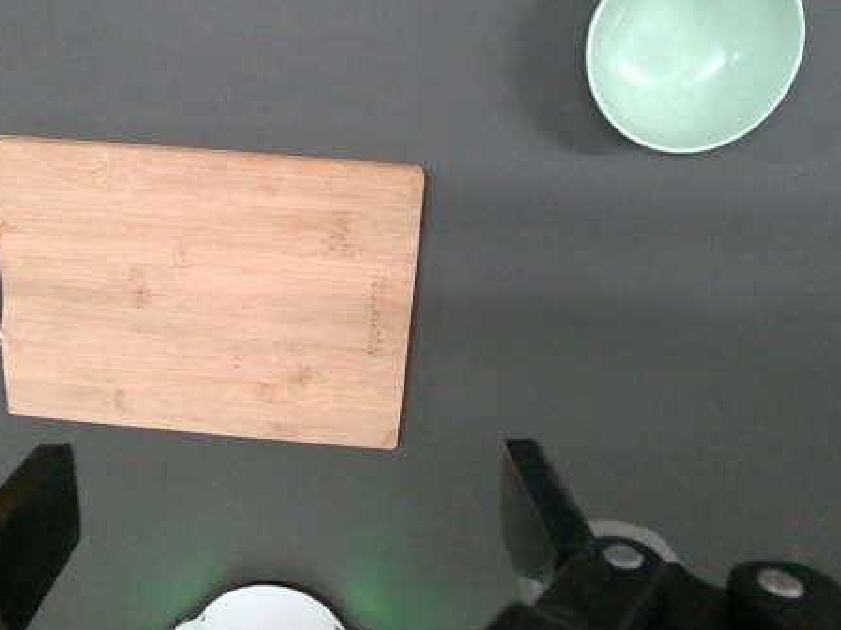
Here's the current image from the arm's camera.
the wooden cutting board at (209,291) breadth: 32.2 cm
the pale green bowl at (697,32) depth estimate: 49.6 cm
